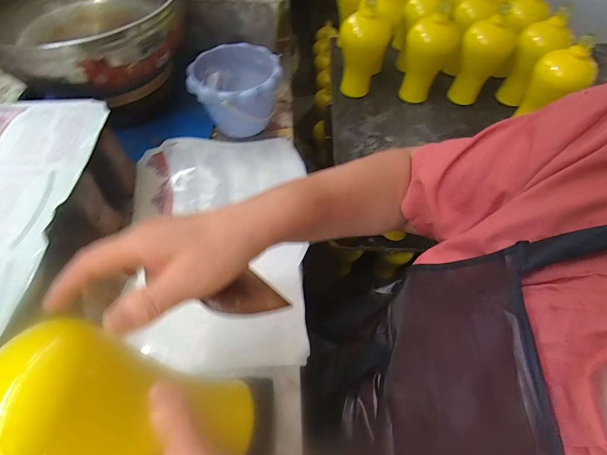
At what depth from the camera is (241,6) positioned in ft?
2.24

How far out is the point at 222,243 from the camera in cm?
22.1

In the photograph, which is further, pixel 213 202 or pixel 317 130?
pixel 317 130

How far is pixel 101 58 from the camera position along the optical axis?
47.5 cm

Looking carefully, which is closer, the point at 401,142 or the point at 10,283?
the point at 10,283

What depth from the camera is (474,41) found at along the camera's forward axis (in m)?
0.71

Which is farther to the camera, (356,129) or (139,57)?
(356,129)

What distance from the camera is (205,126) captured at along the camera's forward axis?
67.2cm

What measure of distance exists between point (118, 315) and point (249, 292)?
86 mm

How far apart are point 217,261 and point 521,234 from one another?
20.9 cm

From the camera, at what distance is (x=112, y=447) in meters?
0.21

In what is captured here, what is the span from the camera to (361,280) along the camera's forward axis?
1058 millimetres

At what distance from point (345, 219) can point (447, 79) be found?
0.75m

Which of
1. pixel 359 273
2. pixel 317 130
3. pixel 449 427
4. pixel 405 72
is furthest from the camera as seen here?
pixel 317 130

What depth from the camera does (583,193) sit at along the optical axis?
19.9 centimetres

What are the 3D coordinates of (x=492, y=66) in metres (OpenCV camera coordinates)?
(0.439, -0.373, 0.765)

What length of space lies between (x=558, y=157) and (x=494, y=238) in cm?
6.6

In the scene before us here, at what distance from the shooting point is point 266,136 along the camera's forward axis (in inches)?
24.95

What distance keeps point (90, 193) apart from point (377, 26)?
2.140 ft

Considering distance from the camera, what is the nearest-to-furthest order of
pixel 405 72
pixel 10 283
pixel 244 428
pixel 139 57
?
pixel 244 428, pixel 10 283, pixel 139 57, pixel 405 72

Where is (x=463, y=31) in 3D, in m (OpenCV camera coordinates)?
(0.354, -0.433, 0.730)

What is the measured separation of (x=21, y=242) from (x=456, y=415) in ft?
1.45

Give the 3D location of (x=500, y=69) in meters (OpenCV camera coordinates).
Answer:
(0.461, -0.371, 0.772)
